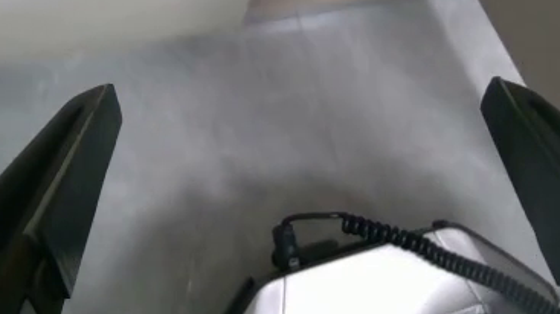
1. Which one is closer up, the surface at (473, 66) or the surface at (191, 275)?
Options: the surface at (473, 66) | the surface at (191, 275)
the surface at (191, 275)
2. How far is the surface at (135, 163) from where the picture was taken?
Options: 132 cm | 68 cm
68 cm
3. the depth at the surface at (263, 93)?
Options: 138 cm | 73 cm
73 cm
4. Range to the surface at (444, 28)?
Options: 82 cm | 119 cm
82 cm
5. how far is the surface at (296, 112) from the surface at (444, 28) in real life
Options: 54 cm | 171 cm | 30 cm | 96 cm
30 cm
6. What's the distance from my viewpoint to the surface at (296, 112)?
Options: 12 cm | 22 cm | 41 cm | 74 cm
74 cm
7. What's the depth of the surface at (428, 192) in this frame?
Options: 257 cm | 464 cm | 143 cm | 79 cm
79 cm
